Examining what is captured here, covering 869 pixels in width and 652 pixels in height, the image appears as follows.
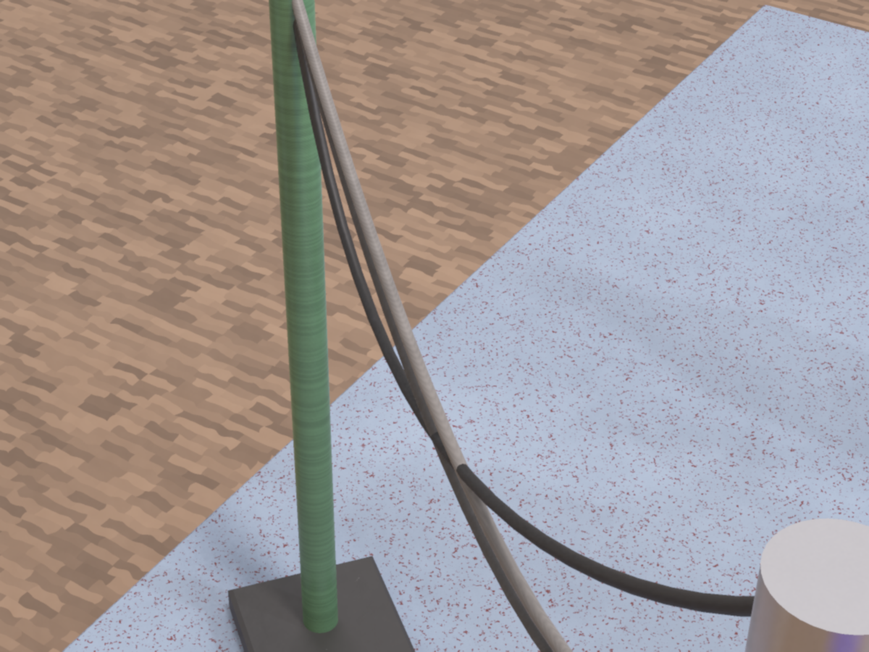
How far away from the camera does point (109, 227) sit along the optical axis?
2667mm

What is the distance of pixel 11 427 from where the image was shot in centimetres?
227.4

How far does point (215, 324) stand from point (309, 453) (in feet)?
5.998

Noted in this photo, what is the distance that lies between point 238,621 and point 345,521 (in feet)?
0.292

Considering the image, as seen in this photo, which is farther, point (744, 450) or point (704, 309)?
point (704, 309)

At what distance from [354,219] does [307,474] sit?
17.5 centimetres

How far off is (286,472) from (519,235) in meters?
0.245

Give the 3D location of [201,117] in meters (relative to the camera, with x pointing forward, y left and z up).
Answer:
(2.950, 0.412, 0.368)

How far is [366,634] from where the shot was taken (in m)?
0.719

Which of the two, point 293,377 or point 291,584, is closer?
point 293,377

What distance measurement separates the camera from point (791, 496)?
0.813 meters

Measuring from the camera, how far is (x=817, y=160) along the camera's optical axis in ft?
3.493

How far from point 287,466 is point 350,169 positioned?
1.102 feet

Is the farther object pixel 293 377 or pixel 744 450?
pixel 744 450

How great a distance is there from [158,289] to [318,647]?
1869 millimetres

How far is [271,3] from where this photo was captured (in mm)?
545

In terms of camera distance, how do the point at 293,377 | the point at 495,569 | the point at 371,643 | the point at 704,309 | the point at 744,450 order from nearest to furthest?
the point at 495,569 → the point at 293,377 → the point at 371,643 → the point at 744,450 → the point at 704,309

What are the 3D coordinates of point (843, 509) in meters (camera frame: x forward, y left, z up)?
(0.806, -0.198, -0.089)

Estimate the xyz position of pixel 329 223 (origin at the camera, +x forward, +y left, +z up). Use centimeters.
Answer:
(268.3, 17.0, 16.5)

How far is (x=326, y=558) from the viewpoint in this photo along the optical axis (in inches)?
27.33

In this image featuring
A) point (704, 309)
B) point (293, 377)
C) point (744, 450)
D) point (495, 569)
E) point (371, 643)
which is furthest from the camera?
point (704, 309)

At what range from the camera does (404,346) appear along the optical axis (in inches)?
19.20

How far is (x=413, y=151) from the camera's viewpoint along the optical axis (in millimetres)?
2865
